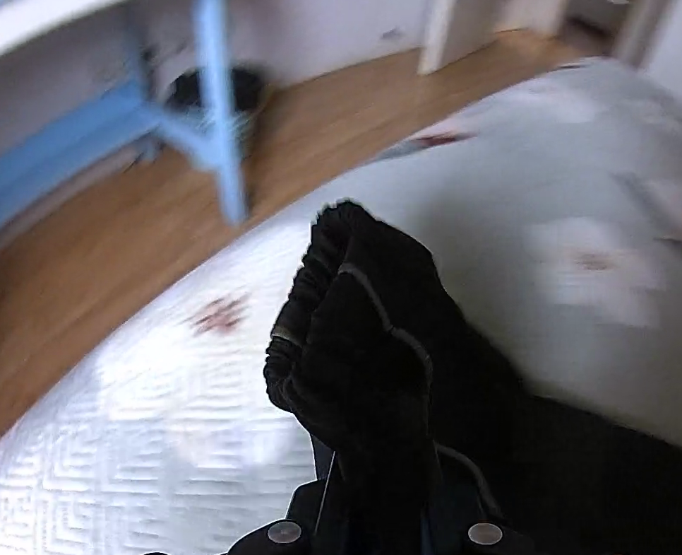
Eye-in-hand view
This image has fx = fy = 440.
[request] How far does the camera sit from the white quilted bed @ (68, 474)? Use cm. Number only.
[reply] 20.2
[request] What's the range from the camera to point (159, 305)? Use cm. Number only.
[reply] 28.6
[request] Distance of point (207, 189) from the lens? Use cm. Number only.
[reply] 130.0
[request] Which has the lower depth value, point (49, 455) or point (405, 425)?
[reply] point (405, 425)
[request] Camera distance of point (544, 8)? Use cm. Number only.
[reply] 293.6
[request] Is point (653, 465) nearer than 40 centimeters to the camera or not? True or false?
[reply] true
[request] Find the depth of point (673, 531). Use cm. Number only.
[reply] 17.6
